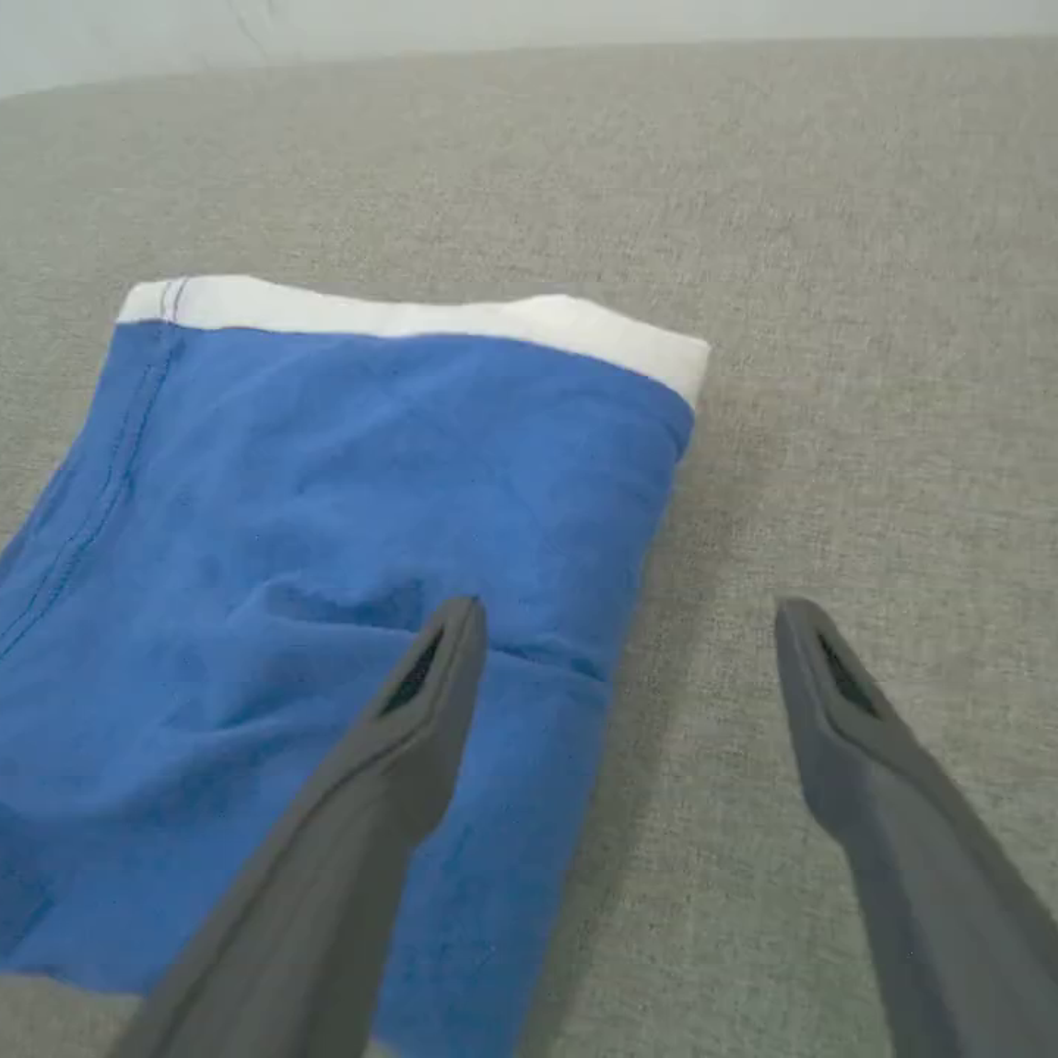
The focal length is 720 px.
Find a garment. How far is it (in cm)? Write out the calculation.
Pixel: (351, 460)
Endpoints: (107, 989), (303, 291)
Size in pixels = √((303 - 107)² + (989 - 291)²) = 725 px
Physical size ≈ 16.2 cm
Distance = focal length · physical size / size in pixels = 720 · 16.2 / 725 = 16.1 cm
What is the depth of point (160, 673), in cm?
15.0
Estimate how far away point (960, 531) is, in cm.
16.8
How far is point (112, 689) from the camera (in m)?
0.15
